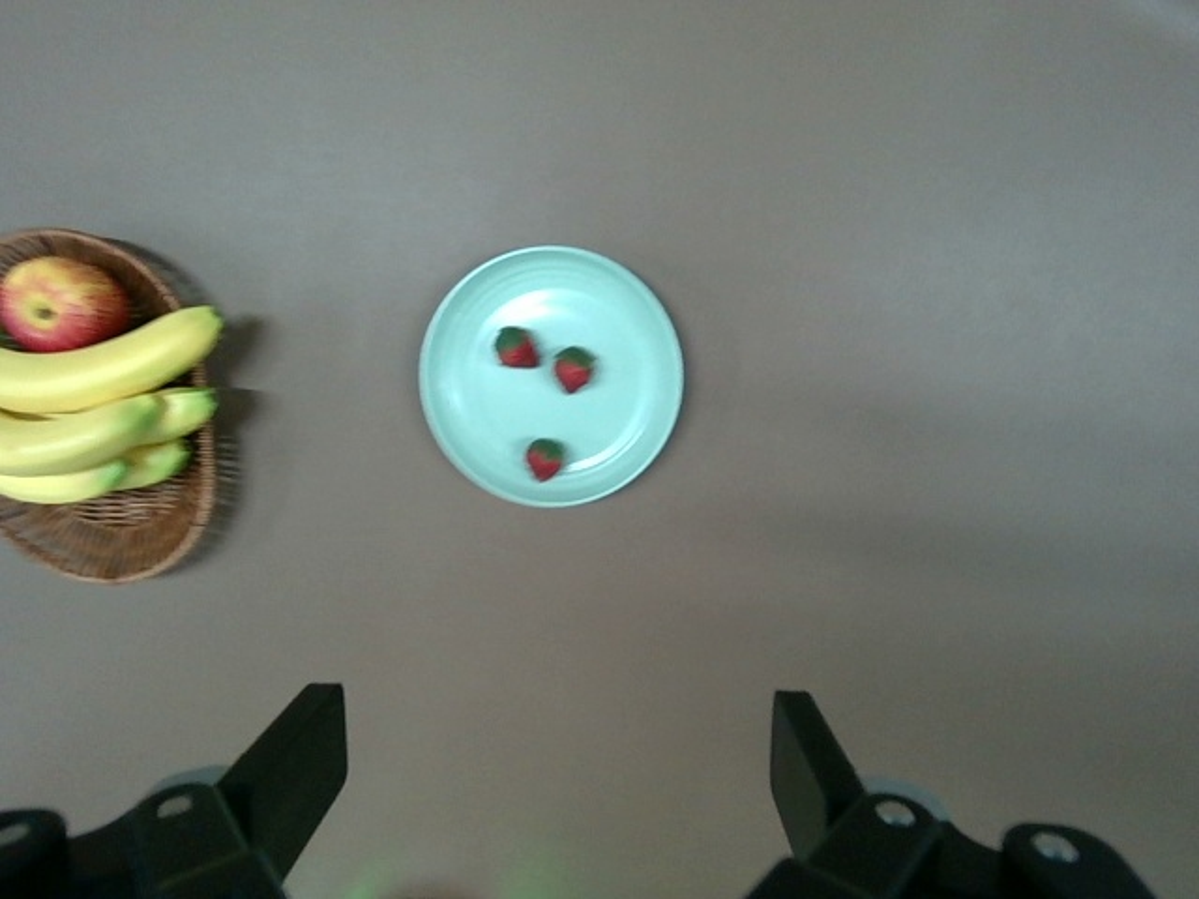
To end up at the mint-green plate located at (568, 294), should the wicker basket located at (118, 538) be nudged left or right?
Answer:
Right
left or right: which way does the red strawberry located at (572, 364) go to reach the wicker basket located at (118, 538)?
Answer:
Left
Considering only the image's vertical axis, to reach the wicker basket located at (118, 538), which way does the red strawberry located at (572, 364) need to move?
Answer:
Down
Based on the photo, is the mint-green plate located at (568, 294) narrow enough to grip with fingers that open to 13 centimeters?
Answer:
Nope
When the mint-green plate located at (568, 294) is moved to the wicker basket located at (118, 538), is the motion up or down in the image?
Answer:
Down
